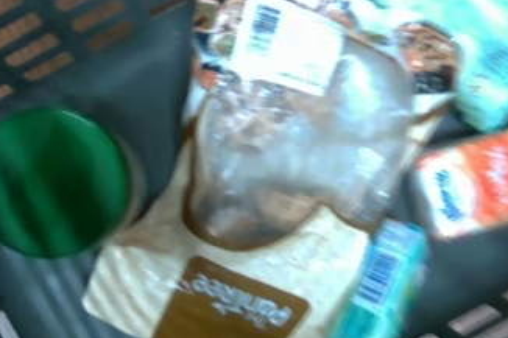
Prompt: Determine the physical width of the white label at pixel x=289, y=42. I need it in m.
Response: 0.037

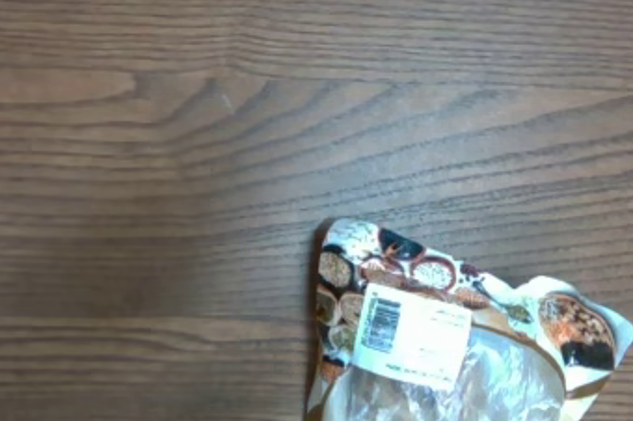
Prompt: Determine the physical width of the white barcode label at pixel x=414, y=326. I need it in m.
Response: 0.048

